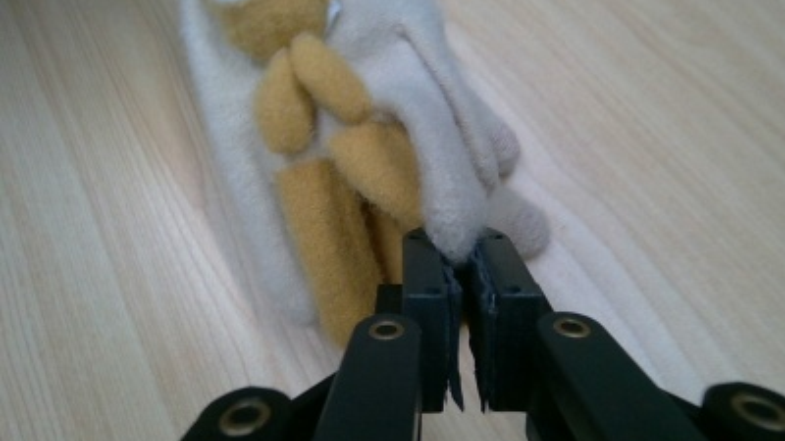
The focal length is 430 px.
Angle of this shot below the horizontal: 68°
